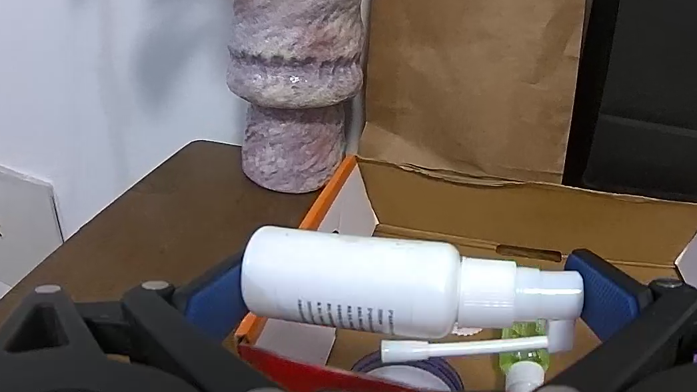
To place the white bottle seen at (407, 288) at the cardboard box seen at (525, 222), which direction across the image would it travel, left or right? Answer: right
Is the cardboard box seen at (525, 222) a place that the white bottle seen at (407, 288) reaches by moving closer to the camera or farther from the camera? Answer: farther
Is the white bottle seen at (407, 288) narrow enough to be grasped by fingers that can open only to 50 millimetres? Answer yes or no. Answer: yes
